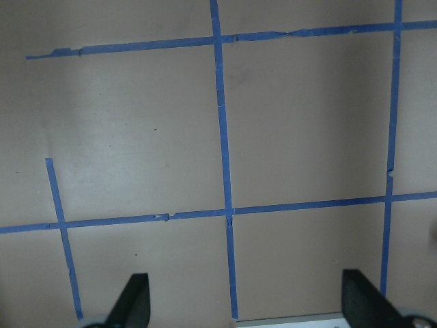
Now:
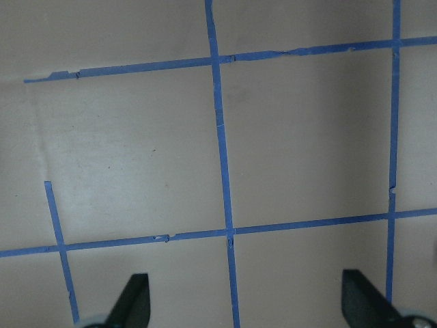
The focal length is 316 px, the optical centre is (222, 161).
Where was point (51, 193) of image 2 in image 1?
[52, 170]
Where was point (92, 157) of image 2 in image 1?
[93, 135]
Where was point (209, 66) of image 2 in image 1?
[212, 46]
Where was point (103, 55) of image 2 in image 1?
[105, 32]
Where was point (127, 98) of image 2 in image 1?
[129, 76]
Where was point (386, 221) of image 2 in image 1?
[383, 203]
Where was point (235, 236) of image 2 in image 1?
[234, 216]
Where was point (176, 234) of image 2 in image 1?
[176, 213]
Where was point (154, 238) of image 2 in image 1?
[154, 216]
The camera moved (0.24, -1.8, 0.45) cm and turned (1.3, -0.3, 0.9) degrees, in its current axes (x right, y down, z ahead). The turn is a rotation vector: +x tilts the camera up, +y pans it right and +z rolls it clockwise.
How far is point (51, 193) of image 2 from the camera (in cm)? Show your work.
Same point in image 1: (52, 170)
Lens distortion: small
Without the rotation = (52, 170) rotated by (-1.3, 0.3, -0.9) degrees = (54, 180)
Parallax in y = 180 - 193 = -13 px
Pixels from centre = 180 - 161 = 19 px
Depth = (focal length * move down - pixels from centre * move ahead) / parallax = (316 * (-1.8) - 19 * 0.45) / (-13) = (-568.8 - 8.55) / (-13) = -577.35 / (-13) = 44.4 cm
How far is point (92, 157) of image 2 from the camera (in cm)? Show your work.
Same point in image 1: (93, 135)
Lens distortion: small
Without the rotation = (93, 135) rotated by (-1.3, 0.3, -0.9) degrees = (95, 144)
Parallax in y = 144 - 157 = -13 px
Pixels from centre = 144 - 161 = -17 px
Depth = (focal length * move down - pixels from centre * move ahead) / parallax = (316 * (-1.8) - (-17) * 0.45) / (-13) = (-568.8 - (-7.65)) / (-13) = -561.15 / (-13) = 43.2 cm
